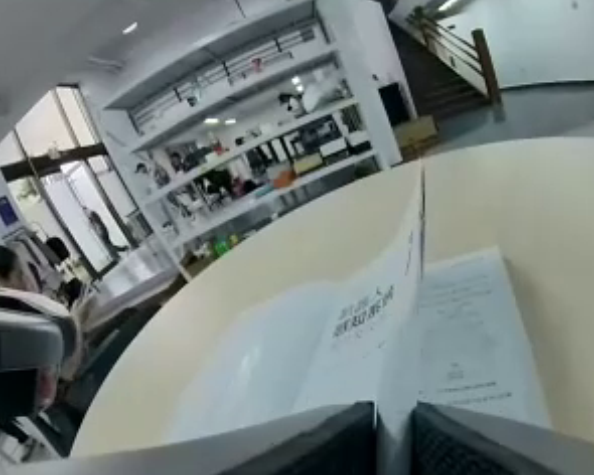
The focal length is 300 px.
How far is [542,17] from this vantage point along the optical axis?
3.36 m

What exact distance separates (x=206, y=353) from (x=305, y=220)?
391 millimetres

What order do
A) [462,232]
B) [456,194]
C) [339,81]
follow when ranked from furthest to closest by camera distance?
[339,81] → [456,194] → [462,232]

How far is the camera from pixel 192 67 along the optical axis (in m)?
2.58

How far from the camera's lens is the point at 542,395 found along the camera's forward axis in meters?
0.12

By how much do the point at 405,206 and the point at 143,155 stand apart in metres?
2.94

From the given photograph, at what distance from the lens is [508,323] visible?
6.89 inches

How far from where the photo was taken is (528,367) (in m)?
0.14

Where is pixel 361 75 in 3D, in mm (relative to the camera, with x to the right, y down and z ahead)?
(492, -1428, 2477)

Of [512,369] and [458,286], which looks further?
[458,286]

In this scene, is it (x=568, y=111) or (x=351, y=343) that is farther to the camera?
(x=568, y=111)

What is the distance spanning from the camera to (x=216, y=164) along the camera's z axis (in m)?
2.49

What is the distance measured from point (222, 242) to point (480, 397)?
112.16 inches

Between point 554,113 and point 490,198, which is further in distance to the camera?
point 554,113

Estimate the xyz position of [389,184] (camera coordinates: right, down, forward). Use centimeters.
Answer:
(20.0, -12.2, 65.0)

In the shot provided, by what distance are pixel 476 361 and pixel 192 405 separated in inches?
11.00

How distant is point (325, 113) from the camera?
2282mm

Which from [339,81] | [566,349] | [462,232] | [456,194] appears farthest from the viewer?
[339,81]

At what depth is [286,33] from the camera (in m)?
2.68

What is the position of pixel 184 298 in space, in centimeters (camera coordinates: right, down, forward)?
(-23.3, 12.1, 63.1)

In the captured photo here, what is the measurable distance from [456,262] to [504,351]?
5.03 inches

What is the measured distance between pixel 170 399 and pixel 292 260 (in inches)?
10.72

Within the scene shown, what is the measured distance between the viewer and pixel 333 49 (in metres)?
2.23
